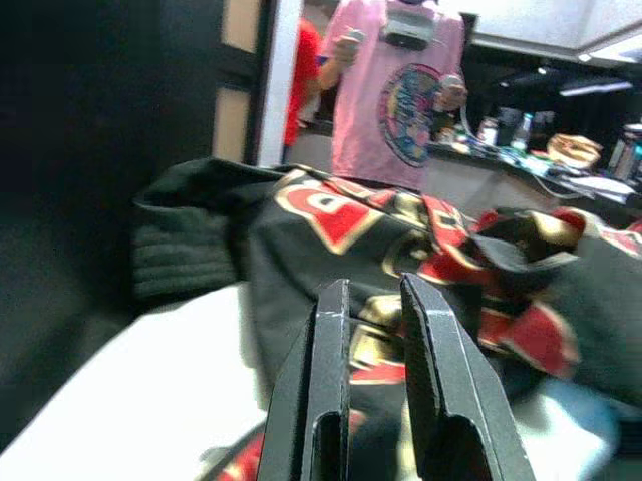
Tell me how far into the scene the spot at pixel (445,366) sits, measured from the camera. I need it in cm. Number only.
7.2
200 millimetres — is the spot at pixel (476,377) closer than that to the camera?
Yes.
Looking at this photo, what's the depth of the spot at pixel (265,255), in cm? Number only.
19.6
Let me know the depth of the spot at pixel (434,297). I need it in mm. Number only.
91
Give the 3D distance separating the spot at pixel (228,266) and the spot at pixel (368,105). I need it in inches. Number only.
44.3
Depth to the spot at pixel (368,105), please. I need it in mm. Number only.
1241
